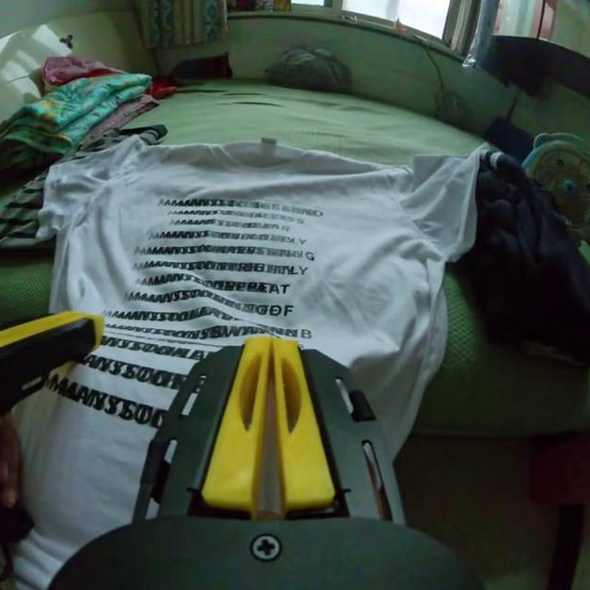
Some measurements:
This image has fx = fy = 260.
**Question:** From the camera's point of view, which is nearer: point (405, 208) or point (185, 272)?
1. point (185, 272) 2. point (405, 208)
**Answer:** 1.

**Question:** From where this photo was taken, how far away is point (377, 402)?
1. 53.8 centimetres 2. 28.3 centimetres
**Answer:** 2.

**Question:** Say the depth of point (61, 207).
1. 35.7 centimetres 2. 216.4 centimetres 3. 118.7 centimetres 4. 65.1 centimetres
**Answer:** 1.

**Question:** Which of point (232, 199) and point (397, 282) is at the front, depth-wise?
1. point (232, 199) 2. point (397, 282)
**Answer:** 2.

